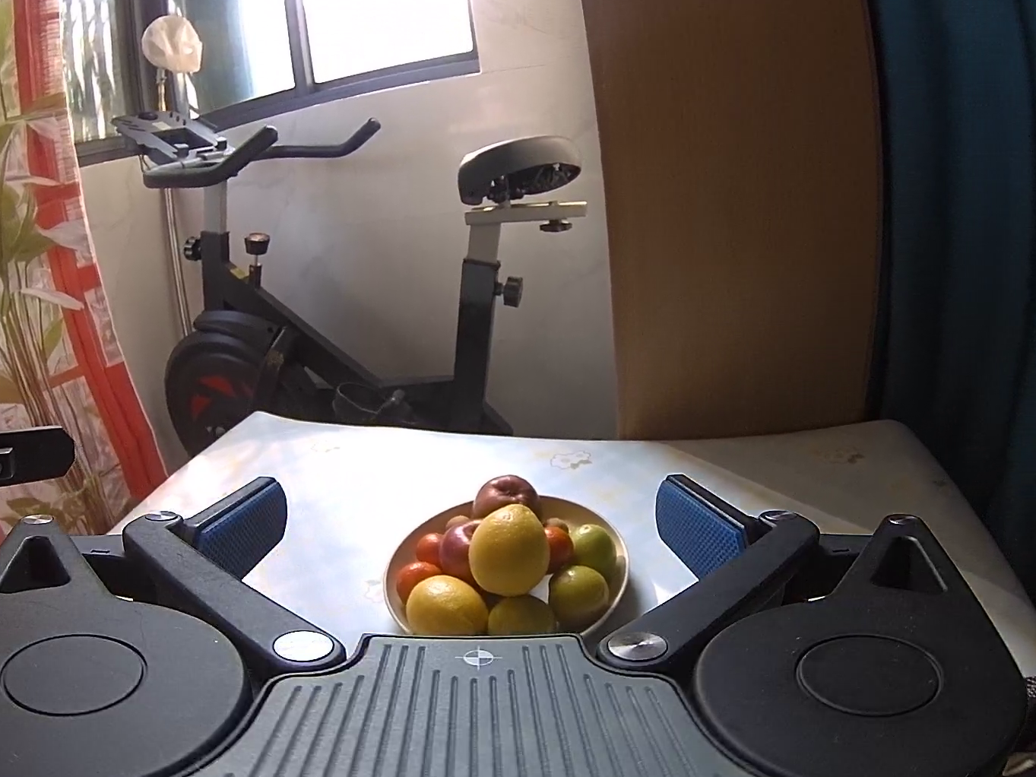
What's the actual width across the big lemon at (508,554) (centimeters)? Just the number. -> 5.5
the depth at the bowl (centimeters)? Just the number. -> 47.8
